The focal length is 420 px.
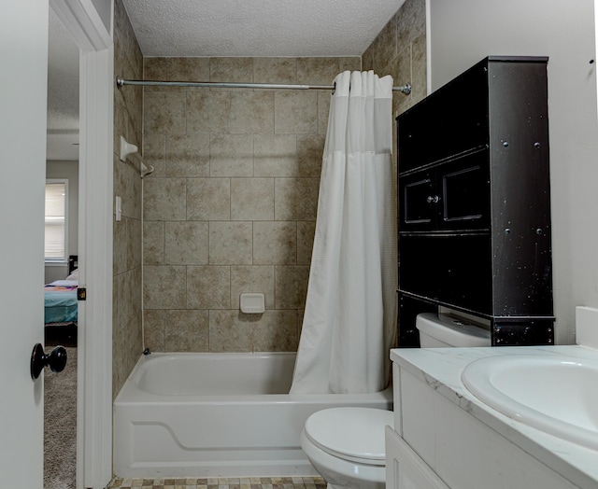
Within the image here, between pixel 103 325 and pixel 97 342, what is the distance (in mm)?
78

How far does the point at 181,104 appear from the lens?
2895 millimetres

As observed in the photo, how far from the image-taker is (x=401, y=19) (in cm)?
234

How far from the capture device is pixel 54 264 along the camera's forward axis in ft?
21.4

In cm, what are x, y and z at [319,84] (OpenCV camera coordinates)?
(14, -113, 297)

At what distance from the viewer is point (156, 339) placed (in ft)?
9.52

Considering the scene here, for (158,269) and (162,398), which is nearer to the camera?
(162,398)

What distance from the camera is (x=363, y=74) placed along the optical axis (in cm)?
219

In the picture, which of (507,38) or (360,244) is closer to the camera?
(507,38)

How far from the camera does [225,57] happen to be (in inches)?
115

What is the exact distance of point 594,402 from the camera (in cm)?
88

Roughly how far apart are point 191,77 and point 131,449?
7.67 ft

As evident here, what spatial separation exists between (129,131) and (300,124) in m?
1.14

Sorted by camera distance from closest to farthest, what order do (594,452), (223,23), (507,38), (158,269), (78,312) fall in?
(594,452)
(507,38)
(78,312)
(223,23)
(158,269)

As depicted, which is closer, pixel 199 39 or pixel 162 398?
pixel 162 398

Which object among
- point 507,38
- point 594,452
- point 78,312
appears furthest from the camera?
point 78,312

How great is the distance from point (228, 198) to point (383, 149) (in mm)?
1207

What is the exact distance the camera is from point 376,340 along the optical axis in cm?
213

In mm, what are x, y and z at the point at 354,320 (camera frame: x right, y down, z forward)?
(278, 381, 2096)

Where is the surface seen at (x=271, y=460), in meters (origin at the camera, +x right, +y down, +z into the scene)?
(-0.14, 1.07, 2.08)

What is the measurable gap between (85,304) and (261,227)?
133 cm

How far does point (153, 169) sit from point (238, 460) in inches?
74.6

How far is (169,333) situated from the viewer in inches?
114
